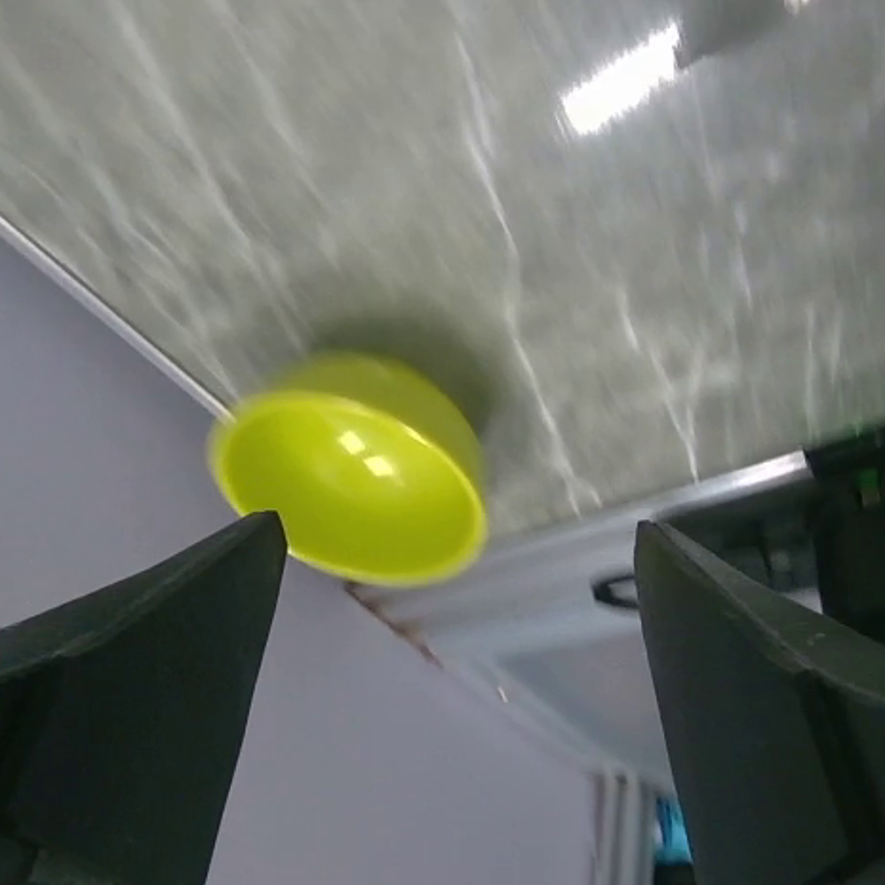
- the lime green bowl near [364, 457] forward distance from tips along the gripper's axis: 12.8 cm
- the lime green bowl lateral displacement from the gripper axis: Left: 5.1 cm
